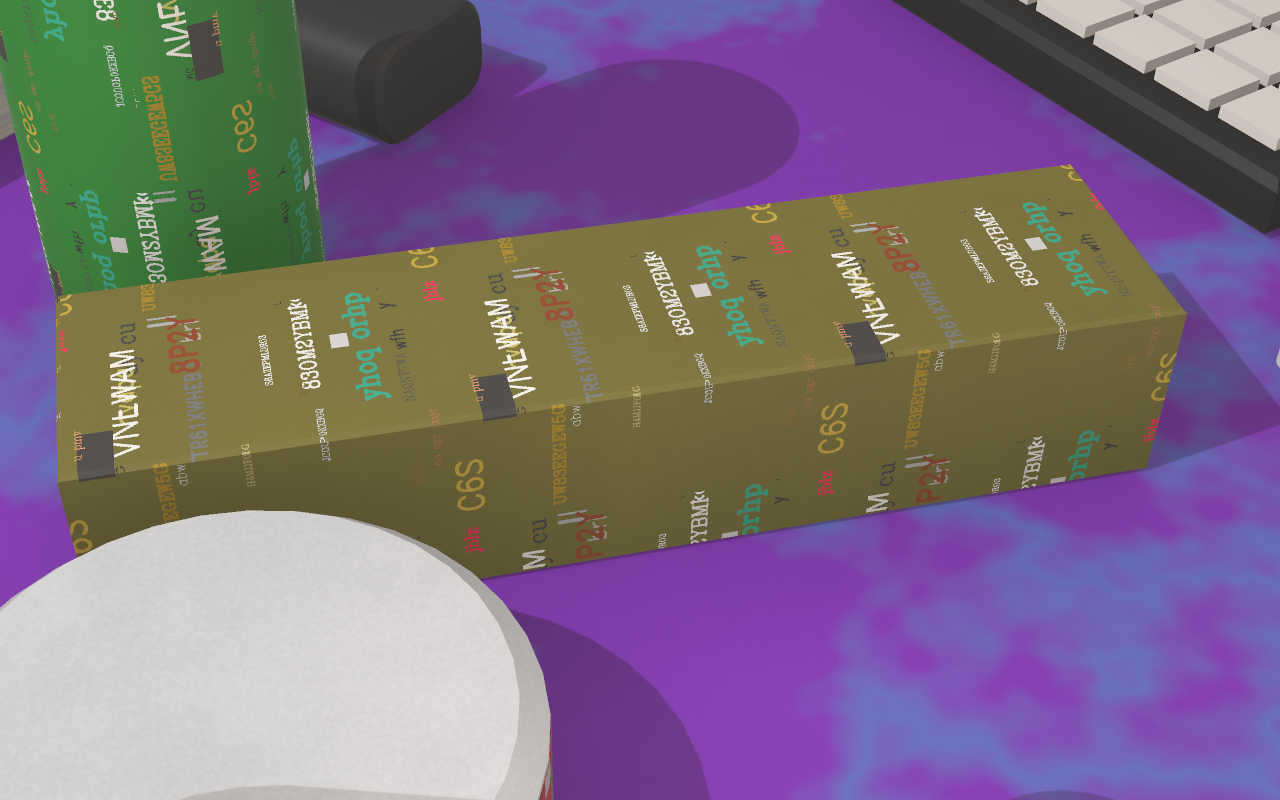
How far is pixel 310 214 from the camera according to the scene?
1.140ft

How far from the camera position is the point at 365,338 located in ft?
0.968

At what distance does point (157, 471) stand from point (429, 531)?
0.045 metres

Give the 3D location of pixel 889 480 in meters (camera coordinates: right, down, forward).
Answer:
(0.043, 0.014, 0.313)

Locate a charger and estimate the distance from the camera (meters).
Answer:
[388,61], 0.390 meters

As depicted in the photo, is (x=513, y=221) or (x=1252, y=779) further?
(x=513, y=221)

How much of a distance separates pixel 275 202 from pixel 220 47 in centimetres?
3.6

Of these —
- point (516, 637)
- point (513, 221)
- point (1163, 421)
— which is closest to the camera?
point (516, 637)

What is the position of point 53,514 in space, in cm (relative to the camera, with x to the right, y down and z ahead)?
(-10.2, 2.0, 31.5)

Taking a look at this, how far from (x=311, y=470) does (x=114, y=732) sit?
58 mm

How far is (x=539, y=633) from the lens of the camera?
0.970 feet

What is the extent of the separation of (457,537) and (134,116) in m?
0.091

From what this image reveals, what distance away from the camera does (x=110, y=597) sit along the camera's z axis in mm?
253

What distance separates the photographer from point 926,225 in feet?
1.056

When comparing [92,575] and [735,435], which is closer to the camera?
[92,575]

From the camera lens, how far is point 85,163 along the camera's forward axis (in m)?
0.315

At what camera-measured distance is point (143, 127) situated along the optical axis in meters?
0.310

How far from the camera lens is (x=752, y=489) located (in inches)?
12.05
